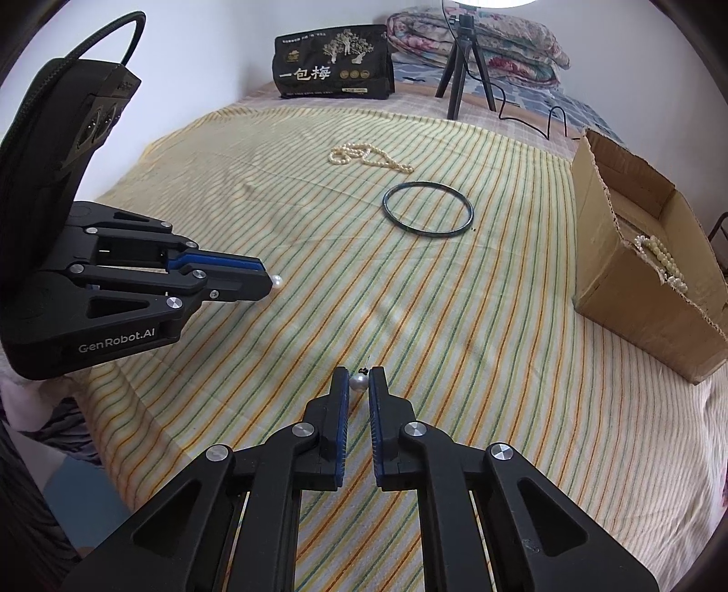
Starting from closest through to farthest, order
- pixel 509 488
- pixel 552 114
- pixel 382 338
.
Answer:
pixel 509 488 → pixel 382 338 → pixel 552 114

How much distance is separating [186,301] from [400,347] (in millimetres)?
105

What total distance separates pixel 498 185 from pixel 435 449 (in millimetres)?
236

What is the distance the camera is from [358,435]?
117mm

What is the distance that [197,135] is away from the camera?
36.5 centimetres

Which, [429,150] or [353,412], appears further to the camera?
[429,150]

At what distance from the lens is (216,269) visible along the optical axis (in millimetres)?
128

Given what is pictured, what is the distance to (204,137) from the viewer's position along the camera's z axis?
0.35 m

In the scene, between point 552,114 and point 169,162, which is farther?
point 552,114

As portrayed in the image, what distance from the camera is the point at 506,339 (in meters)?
0.14

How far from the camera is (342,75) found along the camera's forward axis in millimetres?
382

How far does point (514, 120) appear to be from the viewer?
349 millimetres

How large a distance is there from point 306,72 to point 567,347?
1.892 ft

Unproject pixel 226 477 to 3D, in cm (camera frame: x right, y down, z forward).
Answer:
(-3.5, 4.6, 5.7)

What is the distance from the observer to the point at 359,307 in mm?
156

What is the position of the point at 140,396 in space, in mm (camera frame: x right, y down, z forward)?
(-133, 57, 126)

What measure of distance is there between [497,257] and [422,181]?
0.10 meters
